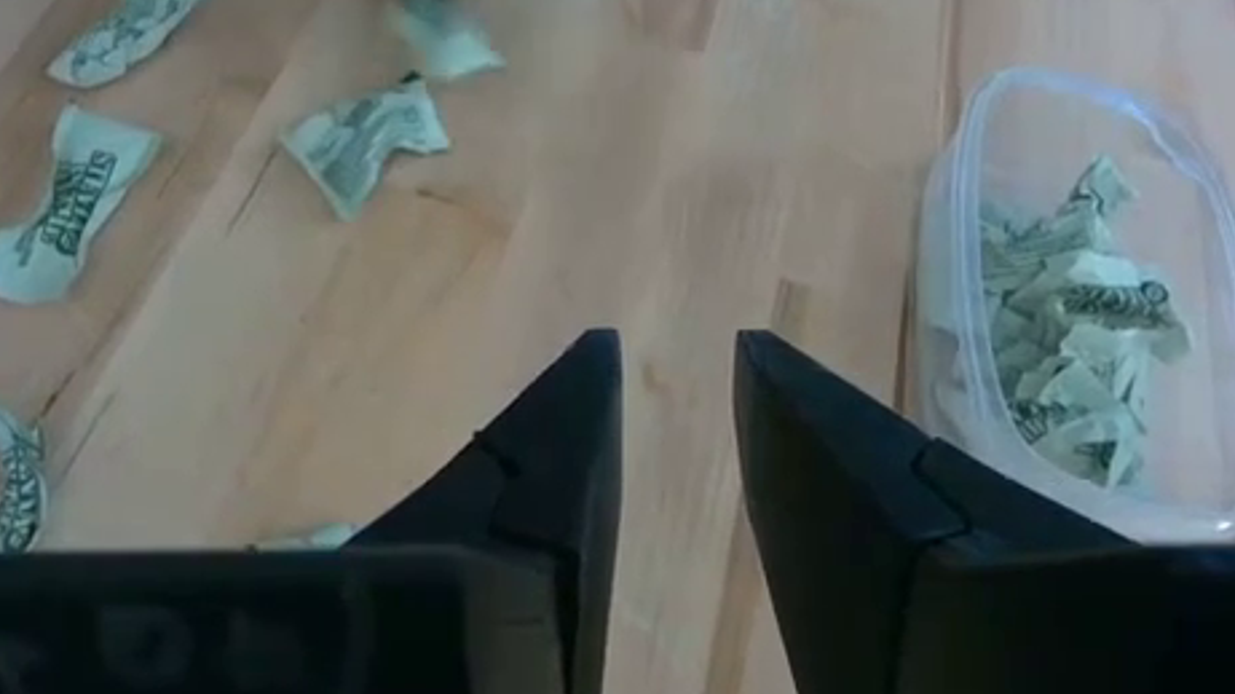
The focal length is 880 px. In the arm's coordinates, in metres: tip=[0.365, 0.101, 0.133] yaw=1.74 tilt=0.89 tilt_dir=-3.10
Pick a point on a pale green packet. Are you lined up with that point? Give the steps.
Pale green packet: at (20, 269)
Spot straight below the gripper: (569, 561)
Gap right in the image ≈ -0.151 m
Gap up in the image ≈ 0.066 m
Image right, in the arm's axes = (cos(yaw), sin(yaw)) = (cos(1.74), sin(1.74)) = (-0.168, 0.986)
Image up, in the arm's axes = (-sin(yaw), cos(yaw)) = (-0.986, -0.168)
Move = gap right · image right + gap up · image up = -0.151 · (-0.168, 0.986) + 0.066 · (-0.986, -0.168) = (-0.040, -0.160) m
New position = tip + move = (0.365, 0.101) + (-0.040, -0.160) = (0.325, -0.059) m
Length of the move = √((-0.040)² + (-0.160)²) = 0.165 m
Lined up (within 0.02 m)? 0.165 ≥ 0.02, so no
